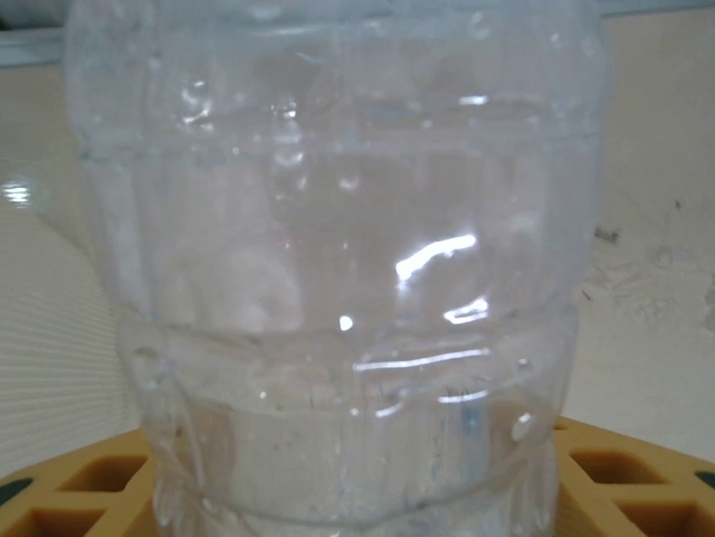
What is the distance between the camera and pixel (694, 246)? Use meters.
Close to 0.468 meters.

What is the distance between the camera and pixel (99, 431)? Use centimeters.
It's 33.9 centimeters away.

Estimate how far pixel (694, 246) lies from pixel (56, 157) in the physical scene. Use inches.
Somewhere around 26.0 inches.

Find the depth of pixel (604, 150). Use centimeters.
48.3 centimeters, roughly.

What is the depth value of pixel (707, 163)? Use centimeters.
49.6 centimeters.

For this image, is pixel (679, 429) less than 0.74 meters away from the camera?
Yes

